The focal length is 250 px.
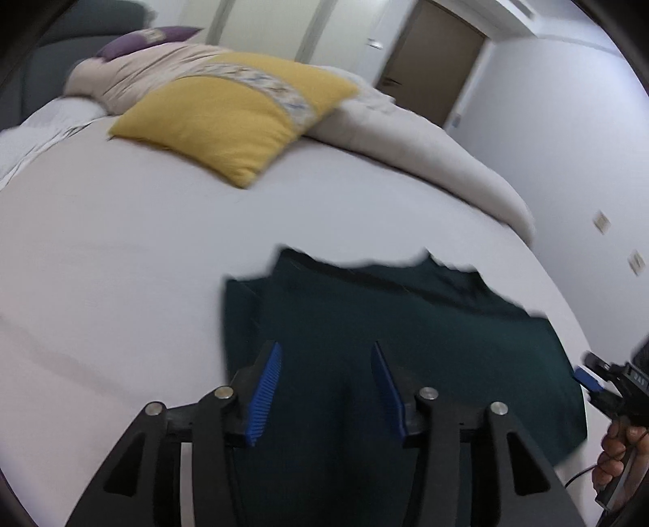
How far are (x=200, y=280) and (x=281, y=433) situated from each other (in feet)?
0.419

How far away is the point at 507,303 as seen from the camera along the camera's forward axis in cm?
29.5

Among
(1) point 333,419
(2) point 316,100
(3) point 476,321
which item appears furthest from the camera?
(2) point 316,100

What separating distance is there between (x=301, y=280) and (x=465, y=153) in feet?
2.339

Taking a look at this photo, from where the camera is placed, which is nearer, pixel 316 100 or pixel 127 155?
pixel 127 155

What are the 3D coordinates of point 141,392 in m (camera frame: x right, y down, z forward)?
(-0.108, 0.067, 0.106)

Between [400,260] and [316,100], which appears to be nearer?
[400,260]

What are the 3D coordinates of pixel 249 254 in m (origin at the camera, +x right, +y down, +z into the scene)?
(-0.068, -0.022, 0.217)

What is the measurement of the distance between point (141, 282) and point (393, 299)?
0.212 metres

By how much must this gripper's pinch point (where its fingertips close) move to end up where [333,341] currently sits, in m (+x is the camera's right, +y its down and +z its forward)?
(0.007, 0.007, 0.036)

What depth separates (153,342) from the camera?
13.0 centimetres

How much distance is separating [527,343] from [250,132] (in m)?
0.481

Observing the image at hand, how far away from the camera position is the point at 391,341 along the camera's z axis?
0.182 metres

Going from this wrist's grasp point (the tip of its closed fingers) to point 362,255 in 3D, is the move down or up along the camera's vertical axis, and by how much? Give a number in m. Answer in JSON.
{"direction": "up", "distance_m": 0.061}

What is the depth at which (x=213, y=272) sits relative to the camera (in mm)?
189

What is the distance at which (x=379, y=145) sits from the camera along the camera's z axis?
53.9 cm

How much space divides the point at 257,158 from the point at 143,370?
0.294 m

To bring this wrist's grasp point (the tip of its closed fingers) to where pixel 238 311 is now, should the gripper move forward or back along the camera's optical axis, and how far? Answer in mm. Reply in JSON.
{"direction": "forward", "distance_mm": 36}

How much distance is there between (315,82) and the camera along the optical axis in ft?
1.229

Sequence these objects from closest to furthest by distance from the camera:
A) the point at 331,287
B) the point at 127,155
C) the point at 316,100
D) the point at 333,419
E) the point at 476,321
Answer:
the point at 333,419 < the point at 331,287 < the point at 476,321 < the point at 127,155 < the point at 316,100

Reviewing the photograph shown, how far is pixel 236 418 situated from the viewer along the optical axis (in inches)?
2.47

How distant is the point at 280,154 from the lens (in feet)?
1.389

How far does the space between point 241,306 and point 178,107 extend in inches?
14.91

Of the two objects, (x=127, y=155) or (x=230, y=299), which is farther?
(x=127, y=155)

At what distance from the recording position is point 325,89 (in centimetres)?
38.7

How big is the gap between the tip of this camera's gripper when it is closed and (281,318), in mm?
49

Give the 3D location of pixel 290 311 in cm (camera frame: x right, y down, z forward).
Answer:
(-2.4, 2.3, 17.5)
